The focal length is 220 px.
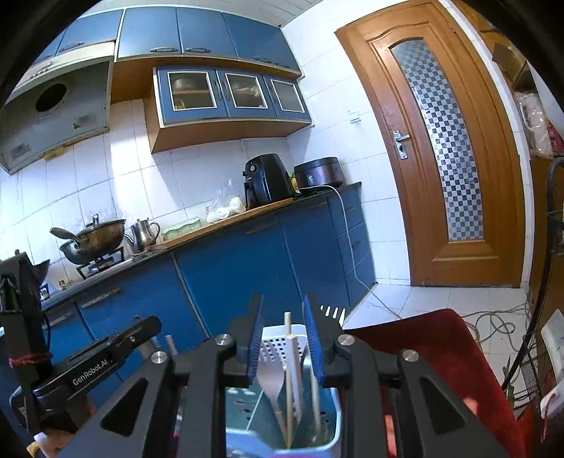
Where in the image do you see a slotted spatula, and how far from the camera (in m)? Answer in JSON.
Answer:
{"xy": [271, 359], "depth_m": 0.156}

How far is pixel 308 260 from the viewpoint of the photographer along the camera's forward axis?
1.052 m

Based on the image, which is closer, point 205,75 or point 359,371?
point 359,371

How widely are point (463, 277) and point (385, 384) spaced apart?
1.480m

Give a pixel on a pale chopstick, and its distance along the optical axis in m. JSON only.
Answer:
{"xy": [289, 348], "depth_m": 0.146}

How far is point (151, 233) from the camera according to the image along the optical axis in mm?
918

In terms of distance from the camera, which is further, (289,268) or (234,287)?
(289,268)

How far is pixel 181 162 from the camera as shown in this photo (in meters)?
1.118

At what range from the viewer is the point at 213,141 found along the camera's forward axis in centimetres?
123.4

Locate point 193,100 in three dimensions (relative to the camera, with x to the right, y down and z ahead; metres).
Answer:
(-0.452, -0.728, 0.849)

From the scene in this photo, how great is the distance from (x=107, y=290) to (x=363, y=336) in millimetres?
687

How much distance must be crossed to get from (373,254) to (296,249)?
0.797m

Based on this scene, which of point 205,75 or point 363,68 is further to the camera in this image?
point 363,68

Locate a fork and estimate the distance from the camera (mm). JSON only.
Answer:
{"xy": [271, 376], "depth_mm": 154}

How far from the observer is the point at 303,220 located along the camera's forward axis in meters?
1.036

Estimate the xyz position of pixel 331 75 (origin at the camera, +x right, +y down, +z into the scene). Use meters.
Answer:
(0.349, -1.207, 1.166)

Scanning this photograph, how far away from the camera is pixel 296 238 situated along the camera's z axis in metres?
1.004

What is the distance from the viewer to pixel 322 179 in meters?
1.303

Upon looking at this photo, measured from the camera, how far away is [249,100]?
106.8 centimetres

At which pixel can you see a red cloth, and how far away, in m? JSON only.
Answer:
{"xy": [423, 338], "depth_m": 0.275}

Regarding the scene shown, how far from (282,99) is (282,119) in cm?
18.2
